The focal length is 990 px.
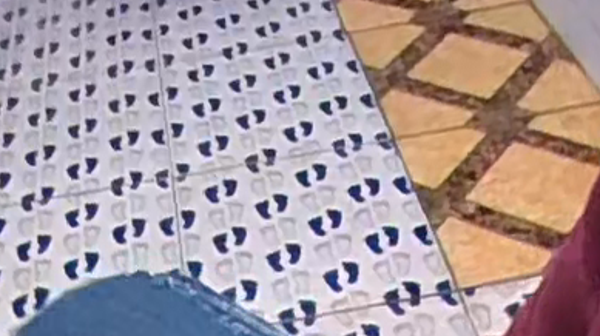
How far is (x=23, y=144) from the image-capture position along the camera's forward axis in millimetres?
1421

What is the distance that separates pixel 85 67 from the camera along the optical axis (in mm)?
1522

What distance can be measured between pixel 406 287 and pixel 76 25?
812mm

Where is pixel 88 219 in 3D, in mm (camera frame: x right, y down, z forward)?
(-268, 65, 1249)

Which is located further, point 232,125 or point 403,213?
point 232,125

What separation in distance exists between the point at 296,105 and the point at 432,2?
352mm

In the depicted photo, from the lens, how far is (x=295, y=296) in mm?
1113

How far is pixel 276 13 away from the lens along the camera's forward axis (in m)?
1.657

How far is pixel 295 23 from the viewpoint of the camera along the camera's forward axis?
1614mm

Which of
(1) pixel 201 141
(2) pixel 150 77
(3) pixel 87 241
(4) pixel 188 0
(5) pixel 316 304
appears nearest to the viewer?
(5) pixel 316 304

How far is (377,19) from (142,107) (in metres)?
0.408

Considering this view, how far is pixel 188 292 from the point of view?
46.6 cm

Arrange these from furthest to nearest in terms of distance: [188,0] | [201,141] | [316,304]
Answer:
[188,0] → [201,141] → [316,304]

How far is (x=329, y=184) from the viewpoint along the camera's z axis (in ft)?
4.140

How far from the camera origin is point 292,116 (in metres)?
1.388

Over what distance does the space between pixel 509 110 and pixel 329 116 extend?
9.76 inches

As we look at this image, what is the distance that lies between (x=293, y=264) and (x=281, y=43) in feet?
1.678

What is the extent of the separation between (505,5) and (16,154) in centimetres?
78.2

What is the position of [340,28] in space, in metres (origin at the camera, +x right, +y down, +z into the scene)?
(0.063, -0.219, 1.560)

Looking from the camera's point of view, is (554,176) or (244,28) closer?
(554,176)

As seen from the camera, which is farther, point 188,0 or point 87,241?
point 188,0

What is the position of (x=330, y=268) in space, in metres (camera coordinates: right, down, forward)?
(0.036, 0.117, 1.140)

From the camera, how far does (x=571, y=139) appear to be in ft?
4.259
